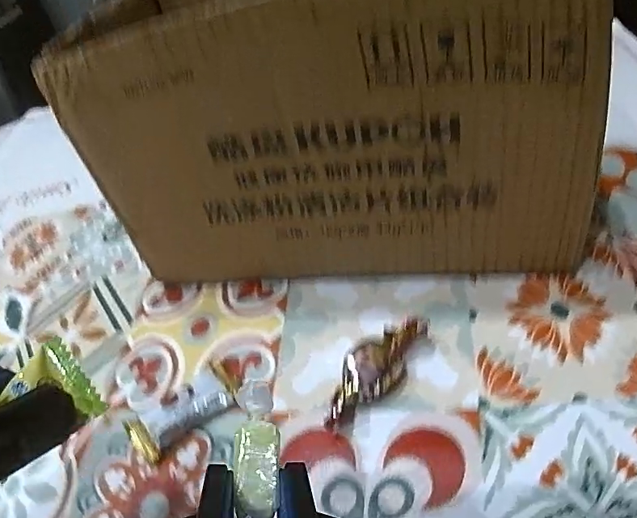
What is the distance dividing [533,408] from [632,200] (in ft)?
0.540

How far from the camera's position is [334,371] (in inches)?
8.71

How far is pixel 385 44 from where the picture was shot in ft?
0.530

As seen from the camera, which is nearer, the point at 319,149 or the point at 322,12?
the point at 322,12

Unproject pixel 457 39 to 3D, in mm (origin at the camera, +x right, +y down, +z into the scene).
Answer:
(49, -76, 156)

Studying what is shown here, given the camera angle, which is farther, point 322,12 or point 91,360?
point 91,360

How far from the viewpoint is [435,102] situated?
0.176 metres

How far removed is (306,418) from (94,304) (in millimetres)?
165

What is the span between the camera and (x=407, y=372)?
0.701 ft

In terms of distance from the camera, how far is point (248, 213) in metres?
0.231

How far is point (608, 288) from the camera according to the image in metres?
0.224

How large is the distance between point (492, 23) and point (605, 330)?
0.145 meters

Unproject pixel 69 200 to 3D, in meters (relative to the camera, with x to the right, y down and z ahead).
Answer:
(-0.218, -0.059, 0.402)

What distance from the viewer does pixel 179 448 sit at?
20.6 centimetres

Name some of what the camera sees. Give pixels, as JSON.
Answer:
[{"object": "small clear-wrapped pale candy", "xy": [257, 463]}]

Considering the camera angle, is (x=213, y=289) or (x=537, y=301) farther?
(x=213, y=289)

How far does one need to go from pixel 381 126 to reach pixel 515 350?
0.369 ft

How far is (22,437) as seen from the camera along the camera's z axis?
4.11 inches
